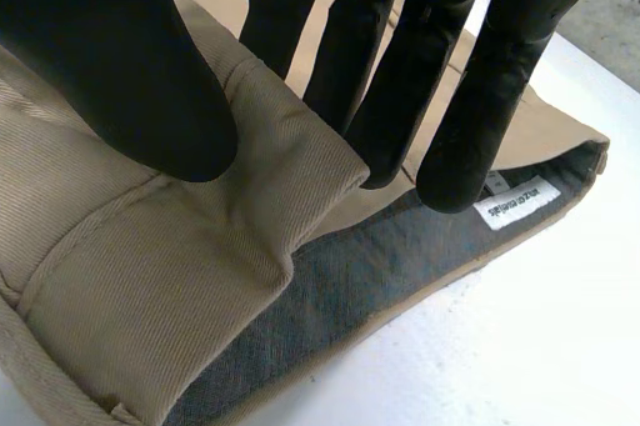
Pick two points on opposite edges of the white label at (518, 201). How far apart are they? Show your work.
Real size ≈ 1.6 cm
Edge pixels: (512, 189), (525, 216)
Size in the image = √((525 − 512)² + (216 − 189)²) = 30 px
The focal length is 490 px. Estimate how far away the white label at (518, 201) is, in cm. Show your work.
Depth = focal length × real size ÷ size in the image = 490 × 1.6 ÷ 30 = 26.1 cm
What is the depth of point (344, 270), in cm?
16.8
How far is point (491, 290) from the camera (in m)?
0.20
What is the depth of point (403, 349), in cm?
16.4
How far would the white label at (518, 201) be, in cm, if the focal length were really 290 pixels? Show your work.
Depth = focal length × real size ÷ size in the image = 290 × 1.6 ÷ 30 = 15.5 cm
